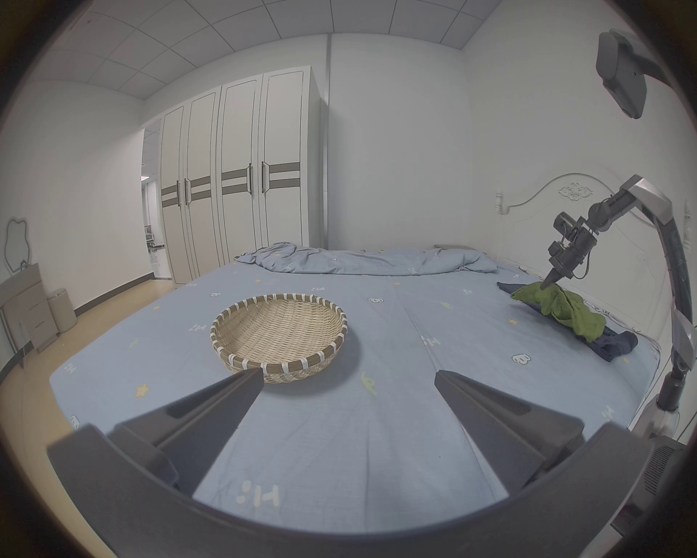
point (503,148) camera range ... 102.6 cm
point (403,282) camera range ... 79.3 cm
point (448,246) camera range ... 167.3 cm
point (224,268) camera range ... 99.2 cm
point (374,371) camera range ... 34.2 cm
